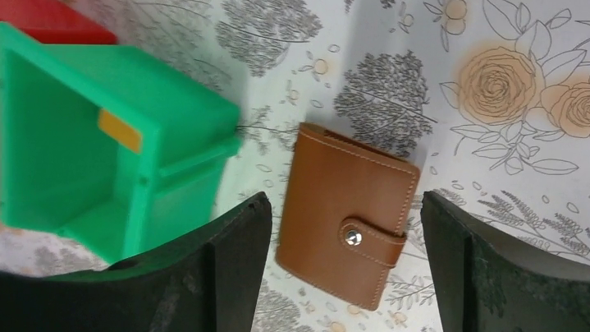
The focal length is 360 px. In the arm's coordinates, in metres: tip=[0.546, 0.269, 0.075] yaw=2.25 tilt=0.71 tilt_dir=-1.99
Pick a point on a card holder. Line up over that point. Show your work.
Card holder: at (353, 184)
Where the gripper would land: (381, 164)
Offset right in the image ≈ -0.016 m
Offset up in the image ≈ -0.014 m
Image right, in the arm's axes = (cos(yaw), sin(yaw)) = (cos(2.25), sin(2.25)) = (-0.628, 0.778)
Image up, in the arm's axes = (-sin(yaw), cos(yaw)) = (-0.778, -0.628)
Move = offset right * image right + offset up * image up = -0.016 * (-0.628, 0.778) + (-0.014) * (-0.778, -0.628) = (0.021, -0.004) m
Target = tip + move = (0.546, 0.269) + (0.021, -0.004) = (0.567, 0.265) m
Distance to move = sqrt(0.021^2 + (-0.004)^2) = 0.021 m
Already lined up (within 0.02 m)? 0.021 >= 0.02, so no
